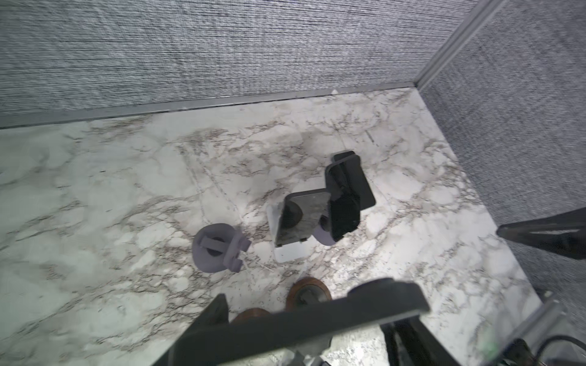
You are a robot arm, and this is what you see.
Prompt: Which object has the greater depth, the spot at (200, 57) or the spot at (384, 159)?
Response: the spot at (384, 159)

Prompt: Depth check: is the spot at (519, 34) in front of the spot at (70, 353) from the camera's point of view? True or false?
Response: False

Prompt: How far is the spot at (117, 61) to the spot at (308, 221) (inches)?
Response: I get 17.8in.

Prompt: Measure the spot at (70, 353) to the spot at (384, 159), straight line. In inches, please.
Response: Roughly 27.2in.

